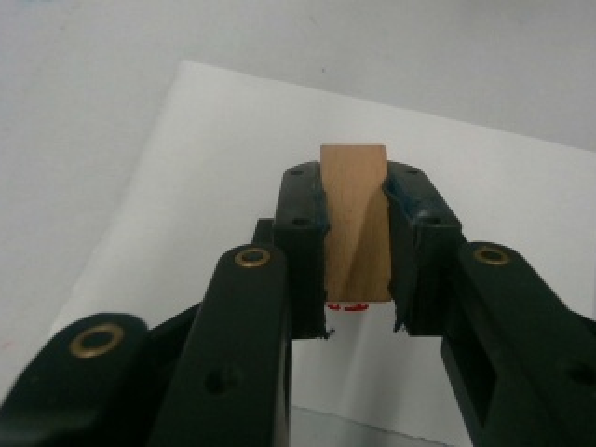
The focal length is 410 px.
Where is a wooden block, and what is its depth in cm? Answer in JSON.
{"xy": [352, 162], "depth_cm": 10.3}
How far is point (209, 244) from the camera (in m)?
0.127
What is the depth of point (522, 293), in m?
0.068
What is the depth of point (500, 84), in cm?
14.2
